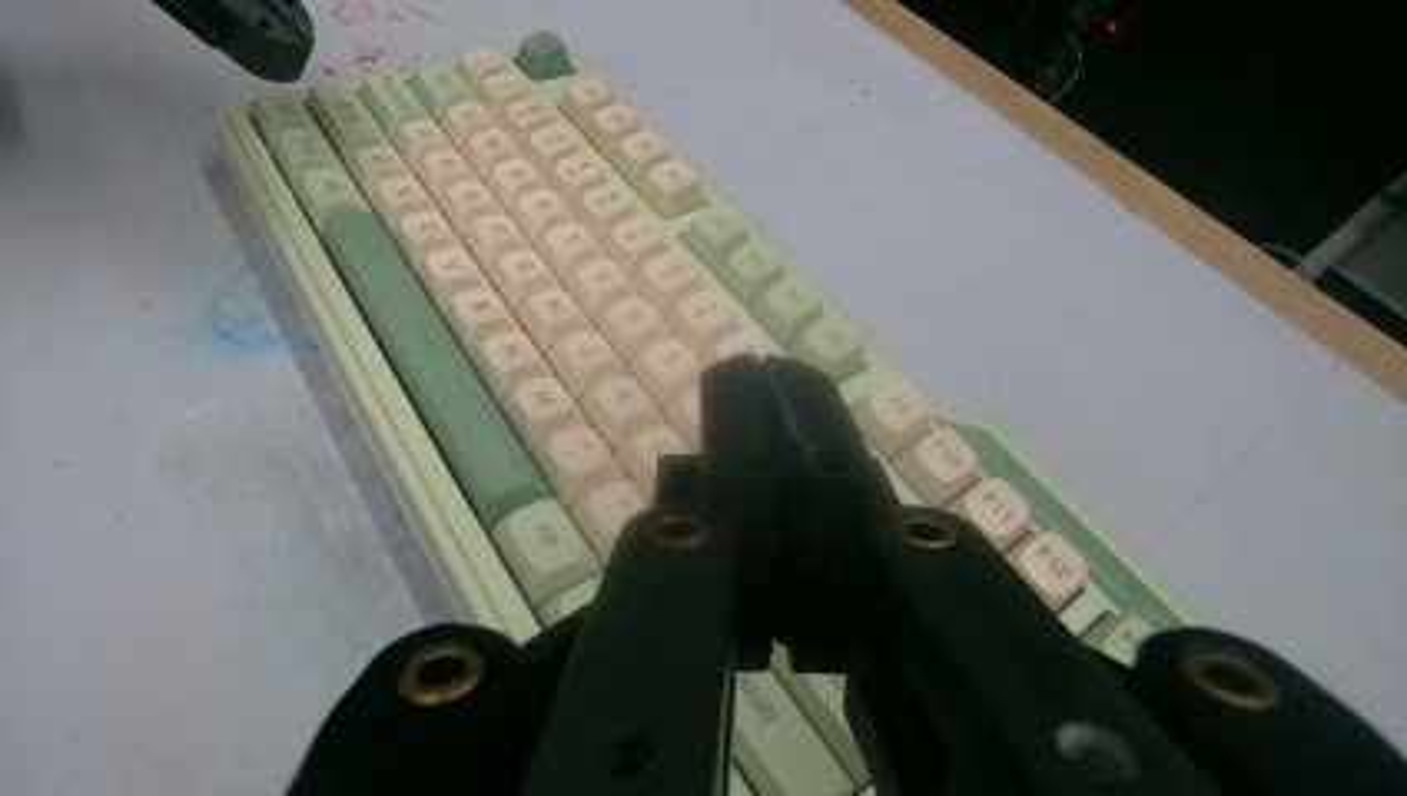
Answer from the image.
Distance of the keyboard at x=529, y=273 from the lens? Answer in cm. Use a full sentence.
The keyboard at x=529, y=273 is at a depth of 21.8 centimeters.
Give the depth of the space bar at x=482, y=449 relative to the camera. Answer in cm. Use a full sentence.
The depth of the space bar at x=482, y=449 is 18.1 centimeters.
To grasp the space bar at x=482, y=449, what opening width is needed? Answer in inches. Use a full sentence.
For the space bar at x=482, y=449, the width is 0.7 inches.
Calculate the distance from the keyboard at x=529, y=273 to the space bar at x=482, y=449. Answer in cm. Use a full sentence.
The estimated distance from the space bar at x=482, y=449 to the keyboard at x=529, y=273 is 6.3 centimeters.
